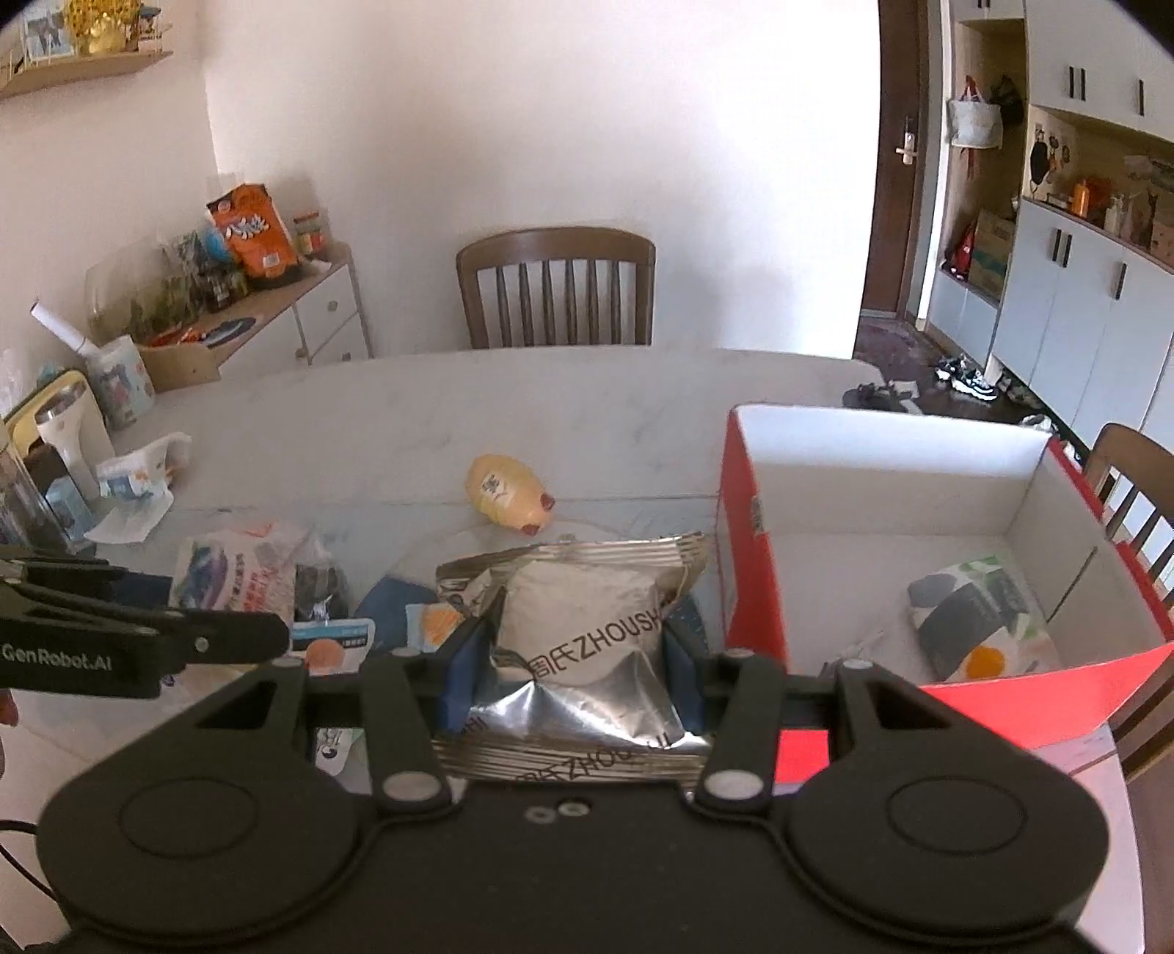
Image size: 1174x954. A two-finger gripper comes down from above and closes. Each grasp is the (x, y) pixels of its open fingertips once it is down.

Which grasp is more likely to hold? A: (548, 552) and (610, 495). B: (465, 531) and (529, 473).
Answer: B

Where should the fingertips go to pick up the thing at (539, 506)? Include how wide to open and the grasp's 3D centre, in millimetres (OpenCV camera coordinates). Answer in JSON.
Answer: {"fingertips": [[457, 500], [566, 503]], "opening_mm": 87, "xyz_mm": [-49, 2, 424]}

